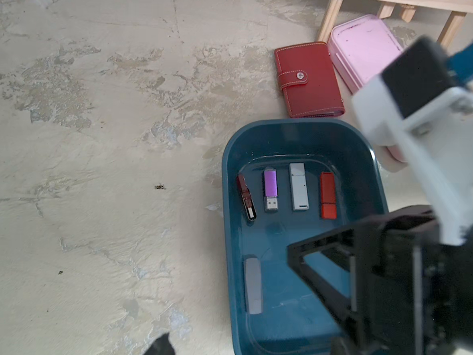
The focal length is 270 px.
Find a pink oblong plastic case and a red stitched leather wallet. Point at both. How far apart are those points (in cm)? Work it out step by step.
Pink oblong plastic case: pixel (360, 48), depth ≈ 36.5 cm
Red stitched leather wallet: pixel (307, 79), depth ≈ 36.2 cm
Offset in the image plane ≈ 8.4 cm
Depth offset = 36.5 − 36.2 = 0.3 cm
Distance = √(offset in the image plane² + depth offset²) = √(8.4² + 0.3²) = 8.4 cm
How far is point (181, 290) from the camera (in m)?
0.293
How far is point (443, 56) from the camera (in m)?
0.125
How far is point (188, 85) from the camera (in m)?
0.362
